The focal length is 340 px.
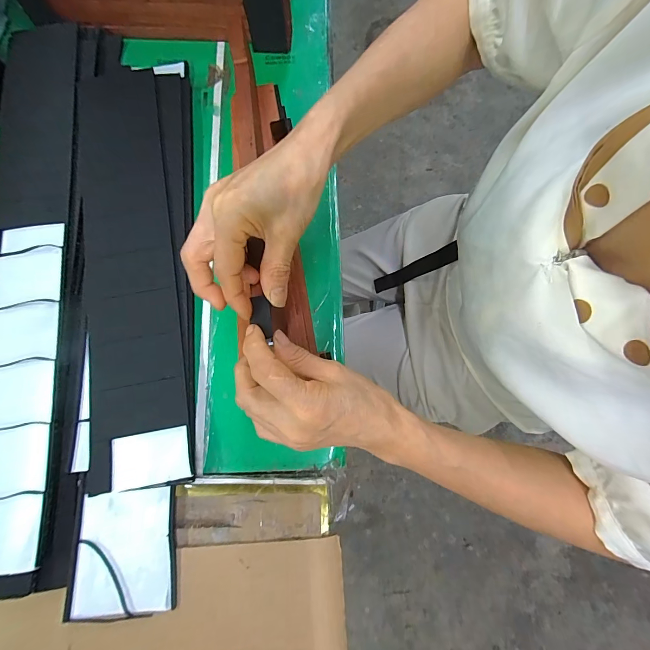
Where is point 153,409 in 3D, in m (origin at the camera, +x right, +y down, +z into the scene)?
(-0.174, 0.086, 0.343)

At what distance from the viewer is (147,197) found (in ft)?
1.296

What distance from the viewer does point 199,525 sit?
0.341 m

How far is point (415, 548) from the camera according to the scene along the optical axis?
0.927 meters

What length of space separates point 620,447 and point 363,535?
0.906m

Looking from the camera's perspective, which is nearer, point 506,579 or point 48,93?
point 48,93

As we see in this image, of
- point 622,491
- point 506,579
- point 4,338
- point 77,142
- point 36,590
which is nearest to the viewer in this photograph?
point 622,491

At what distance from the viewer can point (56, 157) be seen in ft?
1.361

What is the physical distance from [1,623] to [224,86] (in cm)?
64.2

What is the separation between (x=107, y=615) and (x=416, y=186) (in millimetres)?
1287

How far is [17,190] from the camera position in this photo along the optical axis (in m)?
0.405

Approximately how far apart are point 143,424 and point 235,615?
200mm

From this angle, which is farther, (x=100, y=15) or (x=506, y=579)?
(x=506, y=579)

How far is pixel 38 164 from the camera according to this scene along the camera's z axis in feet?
1.371

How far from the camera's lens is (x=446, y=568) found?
92.5 cm

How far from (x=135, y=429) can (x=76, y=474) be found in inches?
3.22

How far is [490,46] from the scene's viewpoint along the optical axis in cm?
24.3

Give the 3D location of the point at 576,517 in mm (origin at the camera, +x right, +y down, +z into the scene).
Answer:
(180, 138, 242)

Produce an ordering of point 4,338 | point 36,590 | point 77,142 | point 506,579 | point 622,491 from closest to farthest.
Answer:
point 622,491
point 36,590
point 4,338
point 77,142
point 506,579

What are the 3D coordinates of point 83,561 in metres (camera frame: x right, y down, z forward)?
(-0.234, 0.229, 0.326)

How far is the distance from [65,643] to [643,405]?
500mm

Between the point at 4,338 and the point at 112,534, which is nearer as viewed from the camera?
the point at 112,534

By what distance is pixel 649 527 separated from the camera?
19.4cm
